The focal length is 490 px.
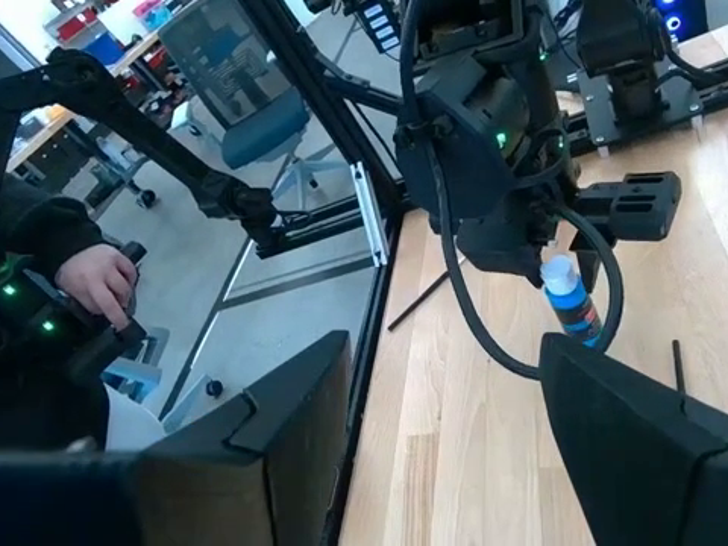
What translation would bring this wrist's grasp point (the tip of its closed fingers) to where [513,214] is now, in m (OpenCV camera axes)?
(0.074, -0.054, 0.193)

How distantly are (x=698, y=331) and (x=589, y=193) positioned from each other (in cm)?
17.7

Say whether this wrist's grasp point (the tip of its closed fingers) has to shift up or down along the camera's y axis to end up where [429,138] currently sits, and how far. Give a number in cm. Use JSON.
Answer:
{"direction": "up", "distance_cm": 8.6}

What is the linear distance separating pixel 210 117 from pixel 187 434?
10.357ft

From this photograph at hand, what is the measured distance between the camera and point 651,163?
55.1cm

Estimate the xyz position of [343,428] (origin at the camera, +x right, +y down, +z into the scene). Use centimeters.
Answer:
(-0.4, 3.2, 10.2)

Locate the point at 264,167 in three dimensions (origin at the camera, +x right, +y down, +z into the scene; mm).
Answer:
(-658, -708, 3361)

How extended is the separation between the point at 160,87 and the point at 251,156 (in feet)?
8.69

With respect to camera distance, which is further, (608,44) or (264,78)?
(264,78)

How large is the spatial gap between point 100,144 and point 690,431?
4428 millimetres

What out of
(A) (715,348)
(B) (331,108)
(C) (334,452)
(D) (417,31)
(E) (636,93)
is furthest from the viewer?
(B) (331,108)

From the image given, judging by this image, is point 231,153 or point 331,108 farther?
point 231,153

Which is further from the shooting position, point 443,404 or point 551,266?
point 443,404

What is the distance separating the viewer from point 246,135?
103.99 inches

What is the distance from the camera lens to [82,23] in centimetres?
459.6

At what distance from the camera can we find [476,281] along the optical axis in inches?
22.79

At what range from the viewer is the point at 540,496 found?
38.1 cm

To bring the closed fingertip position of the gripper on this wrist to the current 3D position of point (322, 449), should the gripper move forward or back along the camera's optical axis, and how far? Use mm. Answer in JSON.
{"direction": "back", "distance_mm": 23}

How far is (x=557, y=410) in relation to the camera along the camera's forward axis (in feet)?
0.31

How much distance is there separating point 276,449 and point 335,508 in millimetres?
459

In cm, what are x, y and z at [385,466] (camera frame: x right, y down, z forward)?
(2.2, 18.8, 48.0)

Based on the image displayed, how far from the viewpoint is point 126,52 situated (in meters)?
4.17

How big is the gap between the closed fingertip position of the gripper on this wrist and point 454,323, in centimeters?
45.6

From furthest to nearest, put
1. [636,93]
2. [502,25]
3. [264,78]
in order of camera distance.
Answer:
1. [264,78]
2. [636,93]
3. [502,25]

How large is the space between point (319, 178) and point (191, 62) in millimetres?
935

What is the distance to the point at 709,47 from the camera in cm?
62.9

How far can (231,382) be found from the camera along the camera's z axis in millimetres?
2143
